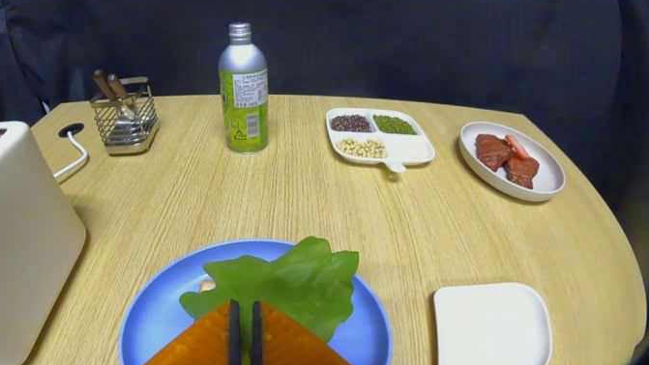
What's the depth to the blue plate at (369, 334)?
Roughly 8.8 in
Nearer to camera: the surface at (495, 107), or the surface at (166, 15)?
The surface at (166, 15)
